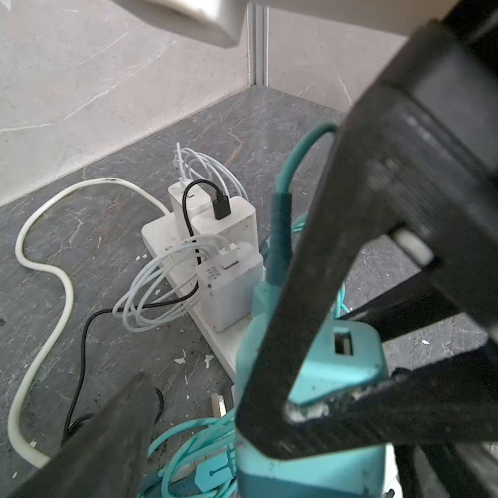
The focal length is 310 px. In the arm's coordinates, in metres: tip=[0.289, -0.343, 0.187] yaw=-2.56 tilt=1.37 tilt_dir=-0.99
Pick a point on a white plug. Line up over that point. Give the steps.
White plug: at (229, 274)
Spot straight below the gripper: (271, 393)
Error right in the image ≈ -0.033 m
Error up in the image ≈ 0.123 m
Image right, in the arm's axes = (cos(yaw), sin(yaw)) = (cos(-2.56), sin(-2.56)) = (-0.836, -0.549)
Image up, in the arm's axes = (-sin(yaw), cos(yaw)) = (0.549, -0.836)
Move = error right · image right + error up · image up = -0.033 · (-0.836, -0.549) + 0.123 · (0.549, -0.836) = (0.095, -0.085) m
New position = tip + move = (0.289, -0.343) + (0.095, -0.085) = (0.384, -0.428) m
Distance to move = √(0.095² + (-0.085)²) = 0.127 m
Lined up to begin with (within 0.02 m)? 0.127 ≥ 0.02, so no
